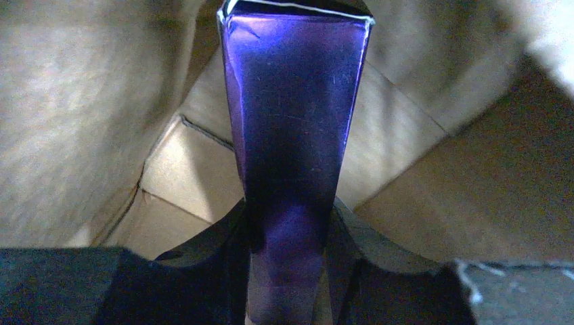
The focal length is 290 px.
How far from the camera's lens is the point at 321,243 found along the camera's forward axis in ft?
0.330

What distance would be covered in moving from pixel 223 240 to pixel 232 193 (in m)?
0.157

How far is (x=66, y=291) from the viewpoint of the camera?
0.032 m

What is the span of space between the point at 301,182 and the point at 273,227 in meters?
0.023

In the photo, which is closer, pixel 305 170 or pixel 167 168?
pixel 305 170

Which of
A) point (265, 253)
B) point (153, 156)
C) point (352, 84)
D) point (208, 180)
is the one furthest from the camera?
point (208, 180)

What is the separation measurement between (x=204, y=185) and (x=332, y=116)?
16.8 cm

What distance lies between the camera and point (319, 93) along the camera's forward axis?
0.257 feet

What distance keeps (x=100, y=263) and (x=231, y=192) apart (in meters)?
0.211

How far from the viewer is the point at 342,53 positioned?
7.2cm

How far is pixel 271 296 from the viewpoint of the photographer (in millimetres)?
133

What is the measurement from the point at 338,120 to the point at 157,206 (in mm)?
165

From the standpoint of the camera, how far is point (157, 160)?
0.671ft

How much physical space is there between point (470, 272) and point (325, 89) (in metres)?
0.056

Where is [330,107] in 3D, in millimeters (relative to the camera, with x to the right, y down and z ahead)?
(11, -15, 81)

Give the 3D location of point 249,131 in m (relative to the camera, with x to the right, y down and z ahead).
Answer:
(-0.012, -0.009, 0.084)

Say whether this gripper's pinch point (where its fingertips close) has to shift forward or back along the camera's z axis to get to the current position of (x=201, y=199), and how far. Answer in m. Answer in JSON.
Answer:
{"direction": "forward", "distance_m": 0.074}

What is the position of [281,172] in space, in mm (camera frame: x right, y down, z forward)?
(-3, 3, 96)

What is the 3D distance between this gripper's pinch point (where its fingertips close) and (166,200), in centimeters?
10.5

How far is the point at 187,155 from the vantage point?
220 mm

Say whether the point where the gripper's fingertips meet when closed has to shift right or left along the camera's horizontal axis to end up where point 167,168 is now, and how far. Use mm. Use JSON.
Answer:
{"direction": "left", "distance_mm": 89}

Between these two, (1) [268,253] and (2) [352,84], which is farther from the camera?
(1) [268,253]

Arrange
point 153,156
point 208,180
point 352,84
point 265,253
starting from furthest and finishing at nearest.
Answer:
point 208,180, point 153,156, point 265,253, point 352,84

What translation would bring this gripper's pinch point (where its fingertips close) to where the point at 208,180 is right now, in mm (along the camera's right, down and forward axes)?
(-66, -5, 81)

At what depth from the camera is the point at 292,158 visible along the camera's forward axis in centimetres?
9.2

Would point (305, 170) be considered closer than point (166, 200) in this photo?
Yes

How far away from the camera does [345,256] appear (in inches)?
2.88
